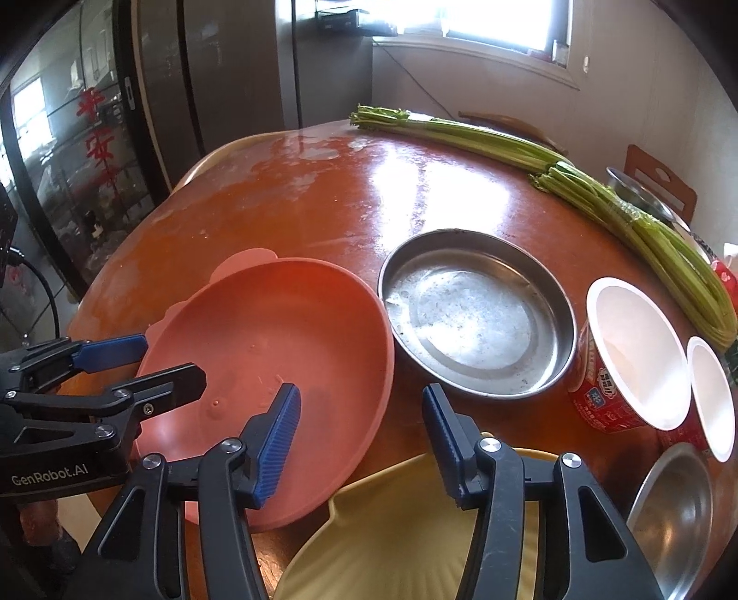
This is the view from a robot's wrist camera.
The scene depth at the spot at 549,361 is 15.5 centimeters.
The front-to-back separation from the spot at 220,422 back to the spot at 425,285 is 6.9 centimeters.
Judging by eye, the spot at 226,229 is 24.7 centimeters from the camera.
From the viewpoint of this photo, the spot at 187,228 is 25.4 centimeters away.
The camera is separated from the spot at 406,365 by 16.0 centimeters.
The depth of the spot at 550,421 is 13.5 centimeters.
